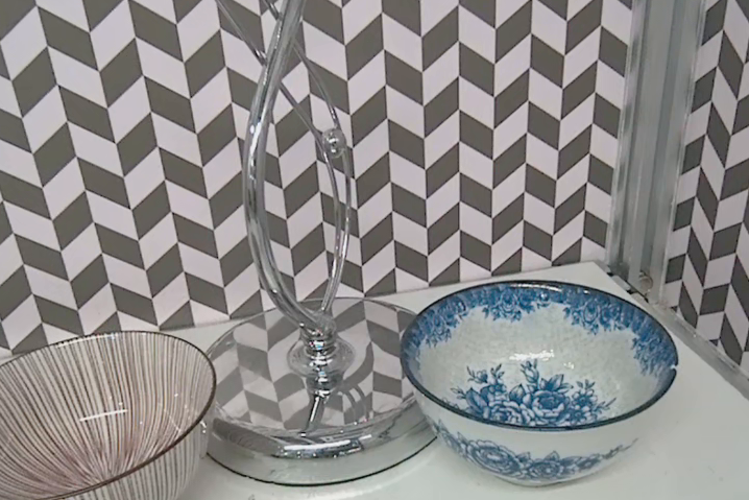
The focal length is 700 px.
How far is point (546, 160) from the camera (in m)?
0.532
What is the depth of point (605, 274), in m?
0.573
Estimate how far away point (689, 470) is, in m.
0.348
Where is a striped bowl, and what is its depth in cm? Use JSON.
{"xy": [59, 453], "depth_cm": 37.0}
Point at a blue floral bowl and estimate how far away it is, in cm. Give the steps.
Position in the image: (539, 365)
Edge pixels: (431, 305), (638, 437)
Size in pixels = √((638 − 431)² + (437 − 305)²) = 246 px
Physical size ≈ 13.0 cm
Depth = focal length × physical size / size in pixels = 700 × 13.0 / 246 = 37.0 cm
